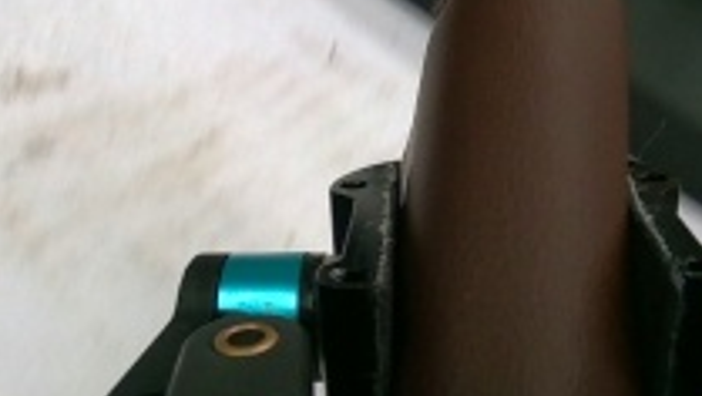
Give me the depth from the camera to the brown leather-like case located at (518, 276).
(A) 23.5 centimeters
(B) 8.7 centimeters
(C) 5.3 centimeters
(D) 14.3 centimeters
B
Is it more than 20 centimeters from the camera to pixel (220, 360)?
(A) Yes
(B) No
B
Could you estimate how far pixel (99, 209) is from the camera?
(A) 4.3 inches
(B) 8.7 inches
B
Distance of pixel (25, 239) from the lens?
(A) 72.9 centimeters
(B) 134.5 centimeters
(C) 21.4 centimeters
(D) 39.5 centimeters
C
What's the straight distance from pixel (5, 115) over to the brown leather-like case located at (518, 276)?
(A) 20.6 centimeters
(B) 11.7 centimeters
A
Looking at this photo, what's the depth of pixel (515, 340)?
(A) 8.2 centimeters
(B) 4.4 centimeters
A
